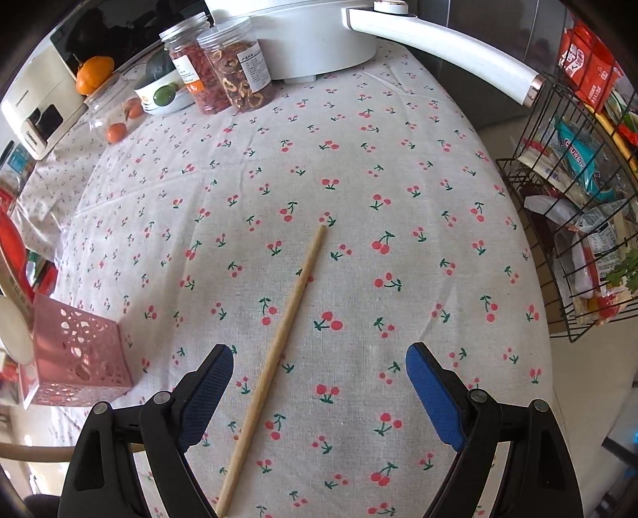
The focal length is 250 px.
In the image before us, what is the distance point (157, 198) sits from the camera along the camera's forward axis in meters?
0.210

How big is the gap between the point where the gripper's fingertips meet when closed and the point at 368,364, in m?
0.033

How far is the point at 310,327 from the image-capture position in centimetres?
15.2

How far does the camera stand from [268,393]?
141 mm

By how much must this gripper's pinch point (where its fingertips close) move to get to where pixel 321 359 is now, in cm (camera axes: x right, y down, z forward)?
(-0.1, 1.2, 1.6)

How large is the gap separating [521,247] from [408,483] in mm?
187

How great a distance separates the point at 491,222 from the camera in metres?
0.155

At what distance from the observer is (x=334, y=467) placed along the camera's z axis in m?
0.120

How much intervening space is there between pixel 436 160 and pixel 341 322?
0.160 metres

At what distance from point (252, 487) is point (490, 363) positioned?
180mm

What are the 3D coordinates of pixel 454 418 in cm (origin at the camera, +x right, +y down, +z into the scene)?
(4.4, 4.5, 6.3)

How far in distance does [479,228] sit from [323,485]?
209mm

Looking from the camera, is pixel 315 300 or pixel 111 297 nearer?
pixel 315 300

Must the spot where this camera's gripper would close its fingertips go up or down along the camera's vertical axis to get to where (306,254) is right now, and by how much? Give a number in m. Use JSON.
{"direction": "up", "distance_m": 0.054}

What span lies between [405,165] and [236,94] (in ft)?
0.674

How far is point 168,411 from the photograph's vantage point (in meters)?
0.062

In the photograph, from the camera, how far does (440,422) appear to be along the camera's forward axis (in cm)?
7.2

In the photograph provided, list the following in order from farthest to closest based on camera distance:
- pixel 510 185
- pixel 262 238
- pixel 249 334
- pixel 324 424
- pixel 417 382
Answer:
1. pixel 510 185
2. pixel 262 238
3. pixel 249 334
4. pixel 324 424
5. pixel 417 382

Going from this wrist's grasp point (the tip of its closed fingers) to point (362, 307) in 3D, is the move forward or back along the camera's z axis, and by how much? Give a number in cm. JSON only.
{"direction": "forward", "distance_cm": 2.3}

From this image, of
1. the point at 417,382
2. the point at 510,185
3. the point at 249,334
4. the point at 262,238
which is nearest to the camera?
the point at 417,382

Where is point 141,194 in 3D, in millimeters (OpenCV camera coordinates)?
(-209, -101, 217)

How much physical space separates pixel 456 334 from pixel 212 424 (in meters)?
0.175

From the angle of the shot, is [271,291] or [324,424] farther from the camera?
[271,291]

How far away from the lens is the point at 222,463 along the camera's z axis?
0.417 feet

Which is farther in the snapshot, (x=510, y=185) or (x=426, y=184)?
(x=510, y=185)

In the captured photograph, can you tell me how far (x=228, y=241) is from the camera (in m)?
0.181

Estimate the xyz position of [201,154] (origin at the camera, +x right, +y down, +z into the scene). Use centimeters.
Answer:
(-13.0, -13.7, 21.9)
